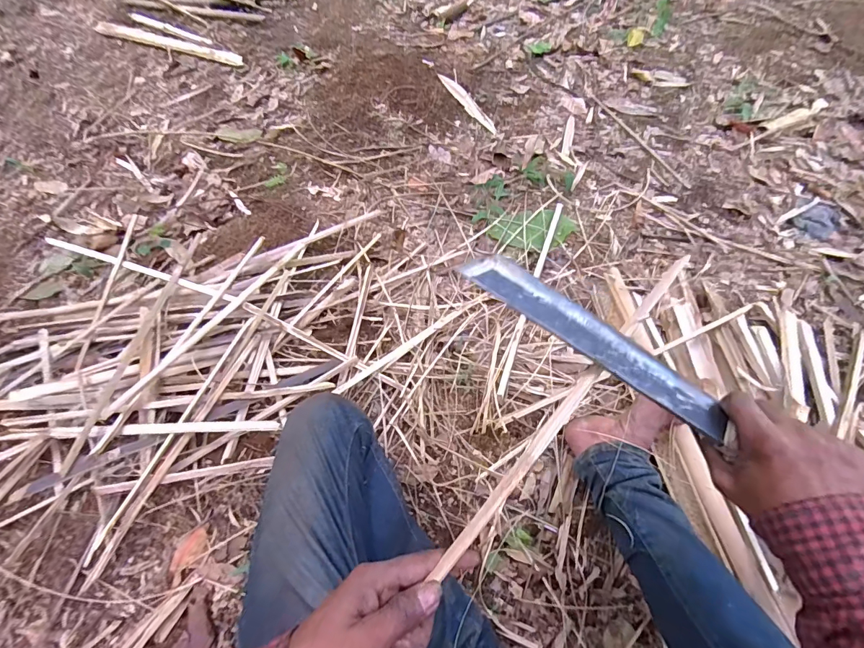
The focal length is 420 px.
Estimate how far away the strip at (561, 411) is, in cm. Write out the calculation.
Edges: (685, 255), (433, 580)
Physical size ~ 33.4 cm
Apparent size = sqrt((685 - 433)**2 + (580 - 255)**2) = 411 px
Depth = focal length * physical size / apparent size = 420 * 33.4 / 411 = 34.1 cm
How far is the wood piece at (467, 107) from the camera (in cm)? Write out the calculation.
Edges: (440, 74), (494, 135)
Physical size ~ 22.2 cm
Apparent size = sqrt((494 - 440)**2 + (135 - 74)**2) = 81 px
Depth = focal length * physical size / apparent size = 420 * 22.2 / 81 = 115.1 cm
